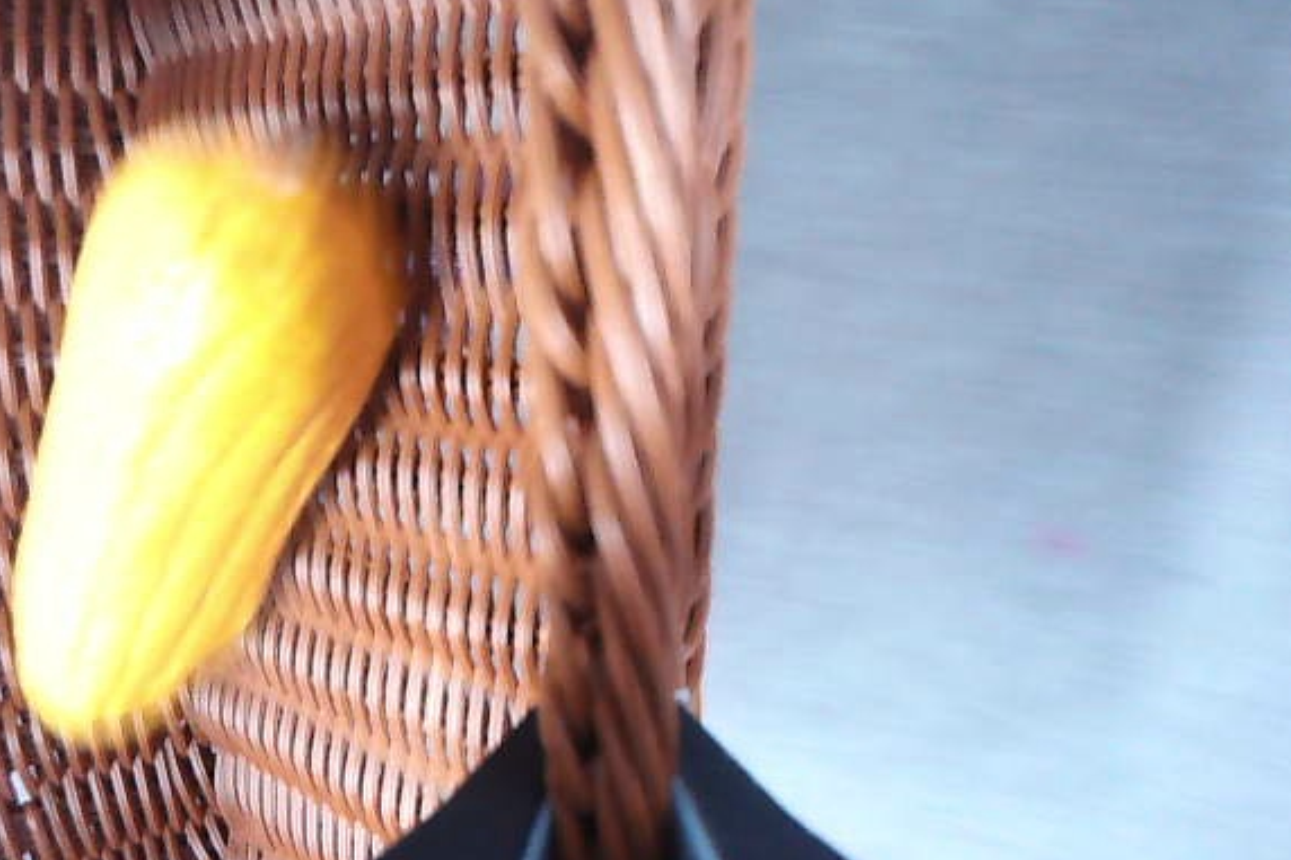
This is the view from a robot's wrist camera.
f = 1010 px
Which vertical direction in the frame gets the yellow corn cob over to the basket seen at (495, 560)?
down
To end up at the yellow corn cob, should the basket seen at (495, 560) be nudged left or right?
left
